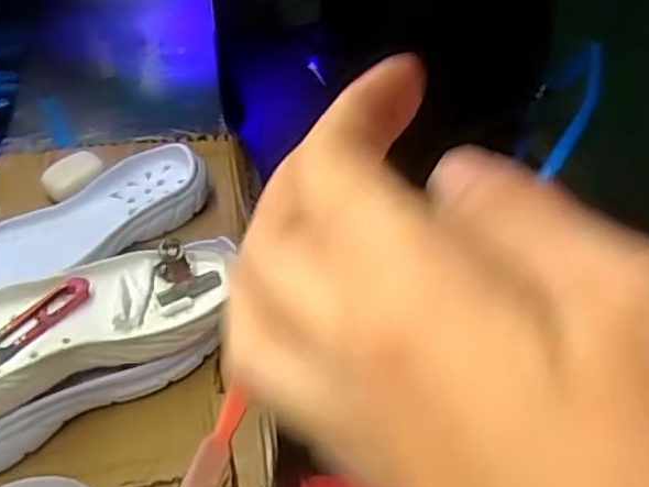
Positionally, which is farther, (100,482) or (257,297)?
(100,482)

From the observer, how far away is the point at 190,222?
2.085ft

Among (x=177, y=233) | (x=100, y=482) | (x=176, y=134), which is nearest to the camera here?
(x=100, y=482)

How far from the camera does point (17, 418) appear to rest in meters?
0.445

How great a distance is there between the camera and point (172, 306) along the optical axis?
1.656 feet

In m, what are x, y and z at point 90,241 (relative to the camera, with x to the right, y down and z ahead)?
(-0.203, -0.003, 0.589)

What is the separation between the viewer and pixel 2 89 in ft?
2.848

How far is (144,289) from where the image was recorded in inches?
20.51

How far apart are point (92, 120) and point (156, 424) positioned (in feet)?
1.262

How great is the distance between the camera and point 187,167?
2.114ft

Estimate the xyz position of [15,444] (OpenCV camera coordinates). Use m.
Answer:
(-0.198, 0.126, 0.453)

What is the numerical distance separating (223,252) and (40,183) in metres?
0.232

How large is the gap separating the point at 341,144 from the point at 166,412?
0.407 meters

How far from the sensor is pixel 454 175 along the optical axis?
13.6cm

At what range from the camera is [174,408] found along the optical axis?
1.641 ft

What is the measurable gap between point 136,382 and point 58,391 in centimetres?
5.2

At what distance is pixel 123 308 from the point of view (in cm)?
48.7

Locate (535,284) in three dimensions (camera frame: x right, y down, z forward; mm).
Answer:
(28, 5, 97)

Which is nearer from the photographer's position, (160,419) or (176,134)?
(160,419)

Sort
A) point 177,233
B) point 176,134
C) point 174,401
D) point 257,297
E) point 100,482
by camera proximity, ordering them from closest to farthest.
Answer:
point 257,297
point 100,482
point 174,401
point 177,233
point 176,134

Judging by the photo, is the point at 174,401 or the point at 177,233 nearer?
the point at 174,401

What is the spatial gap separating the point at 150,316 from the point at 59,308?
0.204ft

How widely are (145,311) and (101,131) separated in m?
0.311
